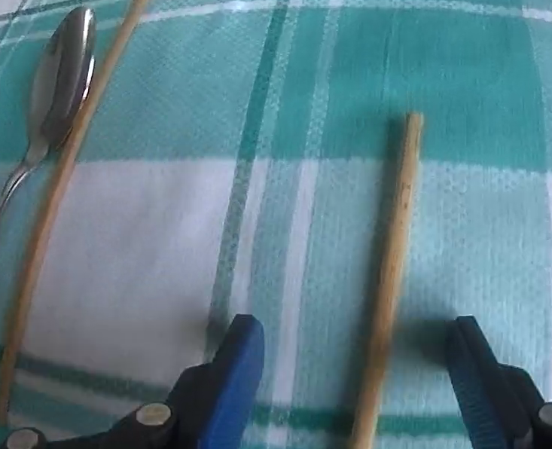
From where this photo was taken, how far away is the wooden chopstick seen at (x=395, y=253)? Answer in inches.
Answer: Depth: 5.1 inches.
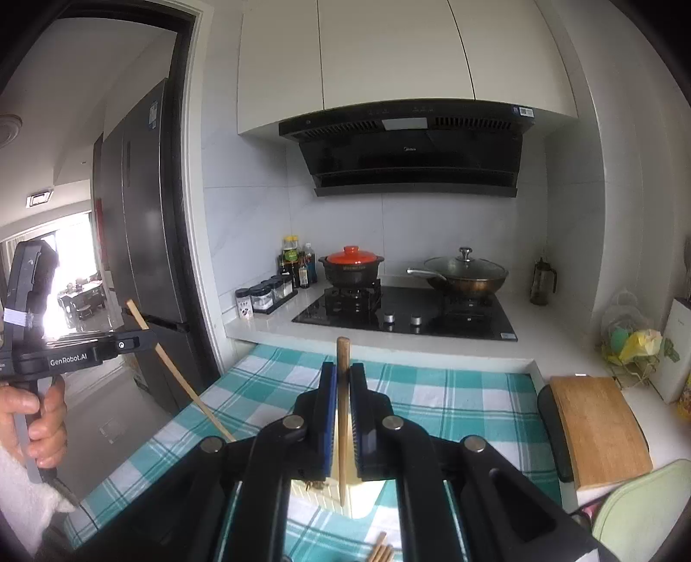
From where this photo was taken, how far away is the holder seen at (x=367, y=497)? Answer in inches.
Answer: Depth: 12.1 inches.
